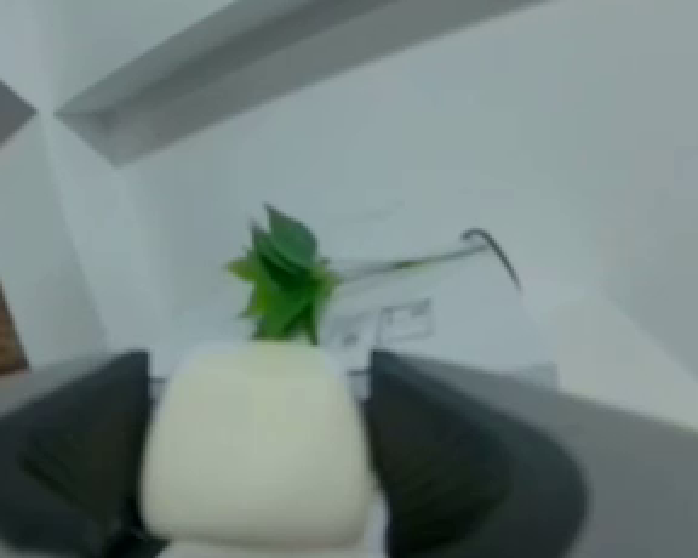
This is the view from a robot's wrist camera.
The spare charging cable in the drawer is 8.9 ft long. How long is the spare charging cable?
8.9 ft
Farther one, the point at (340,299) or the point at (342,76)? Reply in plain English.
The farther one is the point at (342,76).
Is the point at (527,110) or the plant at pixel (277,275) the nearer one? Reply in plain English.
Going with the plant at pixel (277,275).
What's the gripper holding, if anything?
A cream-coloured rounded block
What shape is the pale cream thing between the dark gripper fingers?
It's a chunky block with rounded corners, a bit narrower at the top.
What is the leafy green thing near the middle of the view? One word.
Plant
